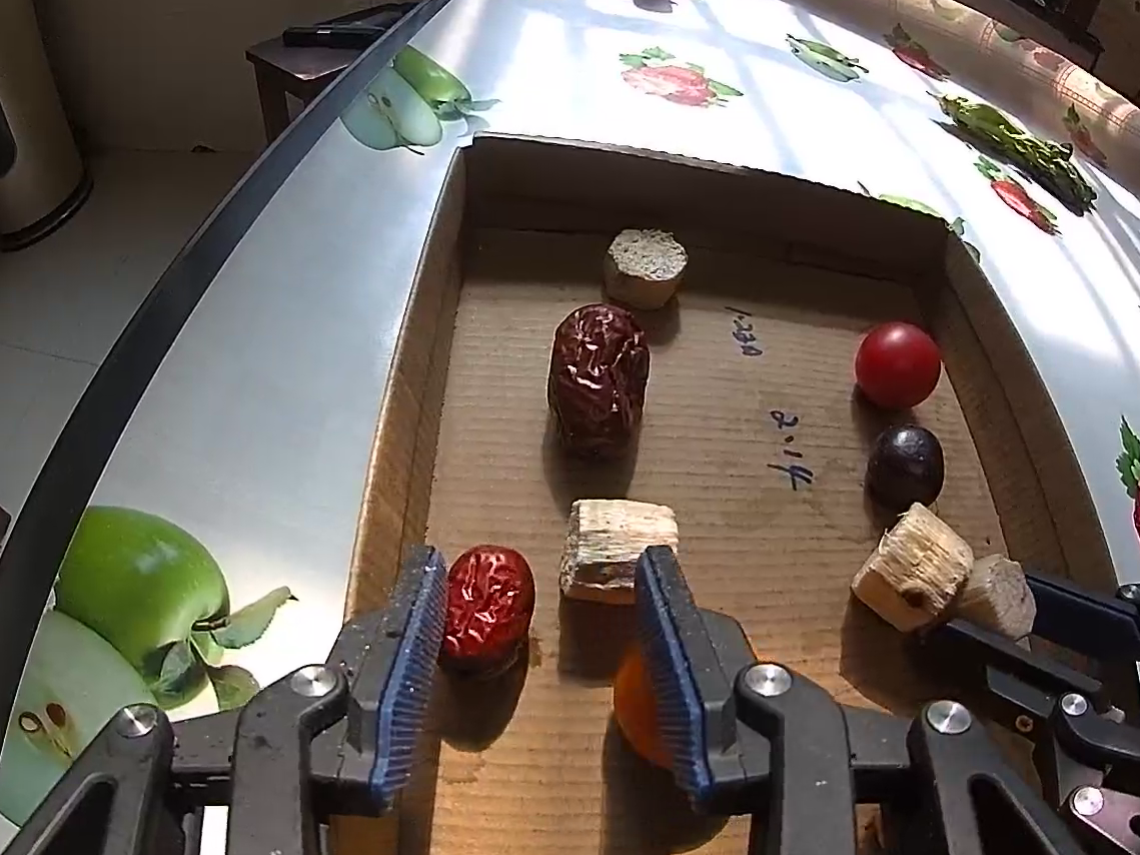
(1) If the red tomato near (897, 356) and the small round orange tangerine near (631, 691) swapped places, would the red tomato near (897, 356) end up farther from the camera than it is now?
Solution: No
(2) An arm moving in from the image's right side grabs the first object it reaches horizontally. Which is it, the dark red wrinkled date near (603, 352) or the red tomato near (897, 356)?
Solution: The red tomato
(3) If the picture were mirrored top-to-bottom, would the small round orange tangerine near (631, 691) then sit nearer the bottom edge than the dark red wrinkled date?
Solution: No
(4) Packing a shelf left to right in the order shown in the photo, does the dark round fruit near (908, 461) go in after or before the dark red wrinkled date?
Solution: After
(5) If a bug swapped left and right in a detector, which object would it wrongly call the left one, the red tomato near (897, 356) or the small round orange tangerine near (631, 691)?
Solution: The red tomato
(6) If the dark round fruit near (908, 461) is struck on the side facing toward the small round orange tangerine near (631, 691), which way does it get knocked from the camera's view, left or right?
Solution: Right
